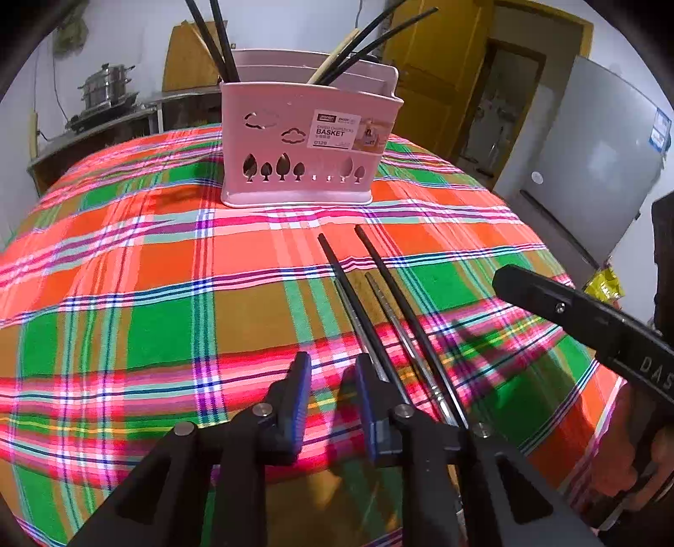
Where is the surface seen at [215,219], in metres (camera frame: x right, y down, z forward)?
(-0.094, -0.059, 0.184)

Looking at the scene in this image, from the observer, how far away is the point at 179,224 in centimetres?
17.3

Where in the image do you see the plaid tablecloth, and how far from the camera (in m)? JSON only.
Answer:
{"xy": [148, 294], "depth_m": 0.132}

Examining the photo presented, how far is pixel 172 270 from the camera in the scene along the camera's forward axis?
0.15 metres

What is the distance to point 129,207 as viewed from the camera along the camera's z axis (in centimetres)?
17.7

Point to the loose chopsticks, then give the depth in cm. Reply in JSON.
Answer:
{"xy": [385, 304], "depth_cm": 15.9}

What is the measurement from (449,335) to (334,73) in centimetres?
20.1

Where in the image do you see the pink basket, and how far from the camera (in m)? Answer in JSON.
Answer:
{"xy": [310, 142], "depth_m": 0.181}

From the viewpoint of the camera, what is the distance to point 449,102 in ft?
4.32

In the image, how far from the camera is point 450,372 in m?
0.14

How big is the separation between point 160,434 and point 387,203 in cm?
26.2

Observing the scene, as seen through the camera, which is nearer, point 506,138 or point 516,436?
point 516,436

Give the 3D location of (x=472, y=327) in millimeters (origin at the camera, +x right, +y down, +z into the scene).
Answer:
(96, 23, 162)

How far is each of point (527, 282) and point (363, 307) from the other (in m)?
0.10

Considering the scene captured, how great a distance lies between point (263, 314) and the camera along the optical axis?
0.14m

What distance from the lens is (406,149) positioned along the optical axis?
38.6cm

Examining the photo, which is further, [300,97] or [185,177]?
[185,177]

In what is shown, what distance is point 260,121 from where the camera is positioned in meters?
0.16

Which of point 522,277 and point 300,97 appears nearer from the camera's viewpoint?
point 522,277

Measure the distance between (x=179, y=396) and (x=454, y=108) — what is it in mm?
2138
